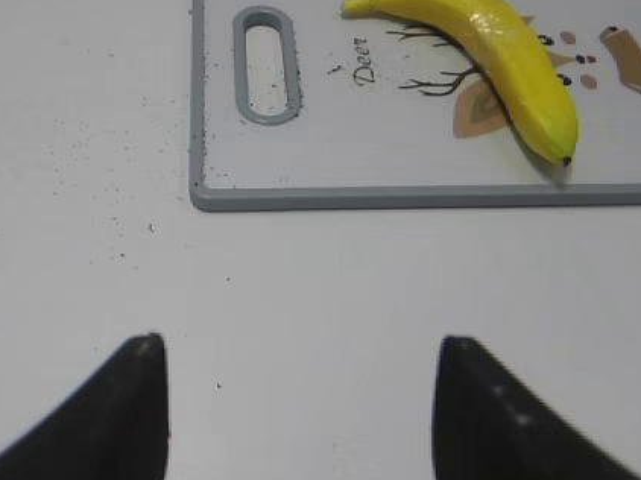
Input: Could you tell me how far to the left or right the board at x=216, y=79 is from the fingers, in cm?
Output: Left by 4.9 cm.
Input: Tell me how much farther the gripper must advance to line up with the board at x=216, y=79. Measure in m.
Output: 0.365 m.
